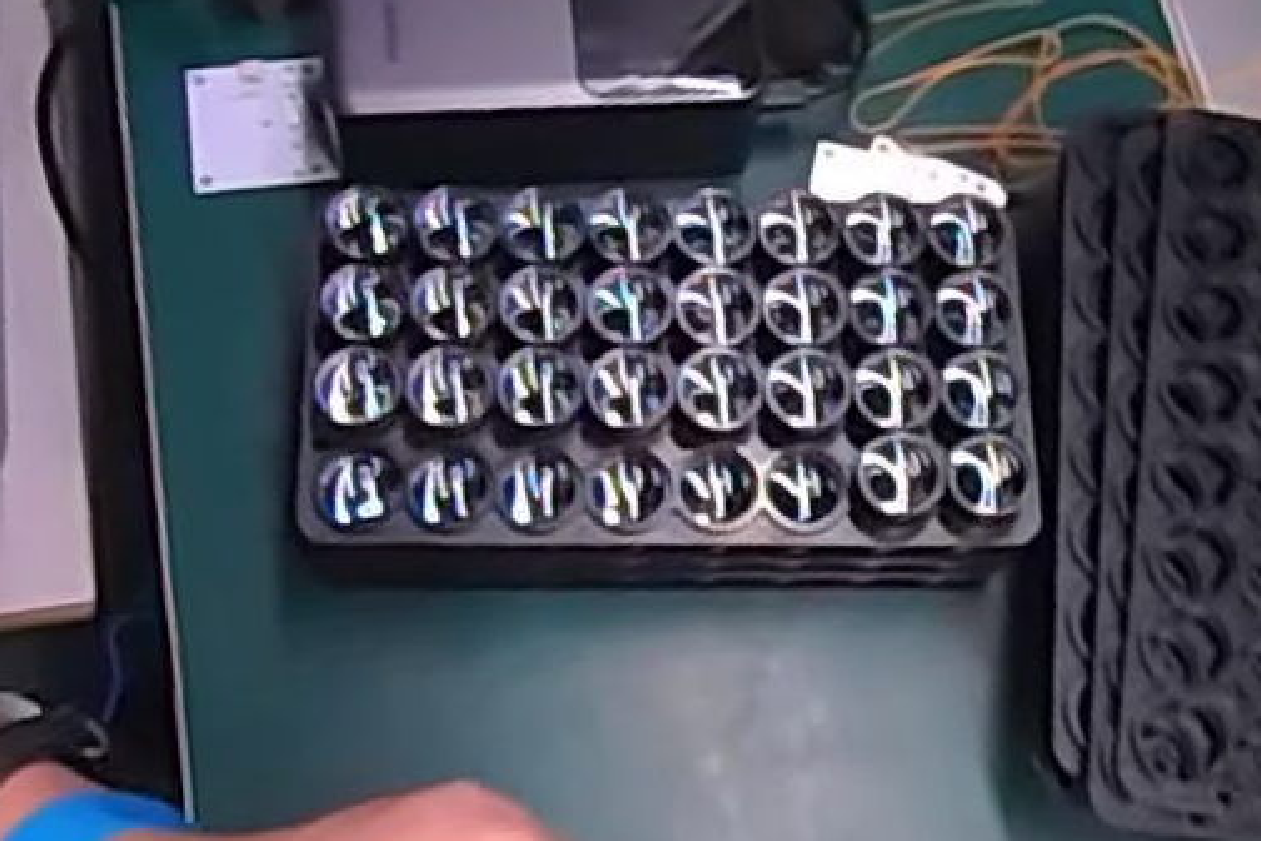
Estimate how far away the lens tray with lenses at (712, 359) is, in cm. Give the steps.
Edges: (300, 382), (1030, 382)
Real span ≈ 19.9 cm
Span in the image = 1030 − 300 = 730 px
Focal length ≈ 1680 px
Distance = focal length × real span ÷ span in the image = 1680 × 19.9 ÷ 730 = 45.8 cm
